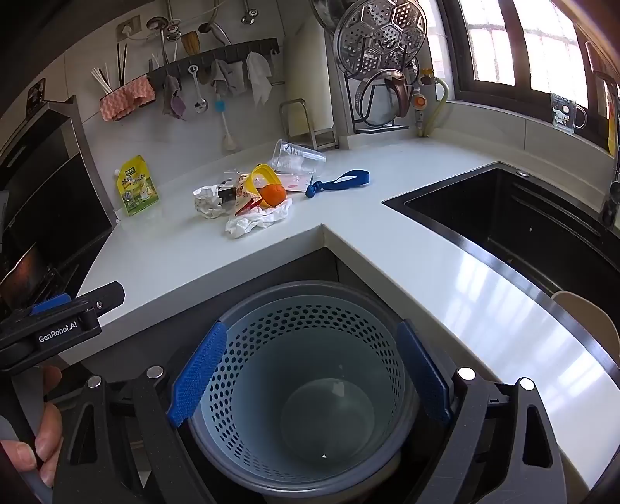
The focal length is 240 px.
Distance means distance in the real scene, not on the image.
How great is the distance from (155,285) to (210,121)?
617 millimetres

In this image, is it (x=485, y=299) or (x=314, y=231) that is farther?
(x=314, y=231)

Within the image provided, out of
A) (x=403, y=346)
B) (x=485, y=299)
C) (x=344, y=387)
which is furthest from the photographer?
(x=344, y=387)

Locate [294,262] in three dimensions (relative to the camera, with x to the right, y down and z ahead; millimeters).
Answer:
(-23, -3, 323)

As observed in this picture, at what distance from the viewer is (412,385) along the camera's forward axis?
0.624 ft

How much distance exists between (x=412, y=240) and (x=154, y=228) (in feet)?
1.662

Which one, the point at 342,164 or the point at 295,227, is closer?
the point at 295,227

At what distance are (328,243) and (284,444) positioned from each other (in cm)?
36.1

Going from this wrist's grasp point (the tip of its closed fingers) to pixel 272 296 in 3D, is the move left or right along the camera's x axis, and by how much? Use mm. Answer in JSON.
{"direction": "left", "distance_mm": 55}

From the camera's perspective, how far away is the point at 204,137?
64.4 cm

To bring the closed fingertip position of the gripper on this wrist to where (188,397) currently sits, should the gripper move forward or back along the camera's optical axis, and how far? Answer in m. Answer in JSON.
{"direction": "back", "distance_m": 0.061}

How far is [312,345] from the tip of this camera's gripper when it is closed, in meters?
0.274

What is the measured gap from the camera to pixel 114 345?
247 millimetres

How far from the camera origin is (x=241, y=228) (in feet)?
1.021

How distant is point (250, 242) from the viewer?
0.304m

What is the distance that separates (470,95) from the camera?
0.516 meters

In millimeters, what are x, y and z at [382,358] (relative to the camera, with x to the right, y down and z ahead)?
(96, 128, 297)

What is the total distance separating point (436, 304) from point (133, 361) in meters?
0.409

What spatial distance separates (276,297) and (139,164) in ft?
2.230

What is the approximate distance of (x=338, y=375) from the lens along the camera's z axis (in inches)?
16.70

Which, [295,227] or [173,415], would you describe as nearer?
[173,415]

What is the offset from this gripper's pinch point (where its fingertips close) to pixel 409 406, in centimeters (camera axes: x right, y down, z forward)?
(8.7, 9.0, 4.5)

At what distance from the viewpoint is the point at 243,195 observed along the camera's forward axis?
0.325 metres

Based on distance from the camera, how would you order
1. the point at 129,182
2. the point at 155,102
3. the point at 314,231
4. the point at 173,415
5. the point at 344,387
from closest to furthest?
the point at 173,415
the point at 314,231
the point at 344,387
the point at 155,102
the point at 129,182

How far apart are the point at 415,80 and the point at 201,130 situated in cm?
70.2

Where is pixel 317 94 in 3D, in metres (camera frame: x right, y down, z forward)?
(0.015, -0.428, 0.491)

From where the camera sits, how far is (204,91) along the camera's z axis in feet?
1.802
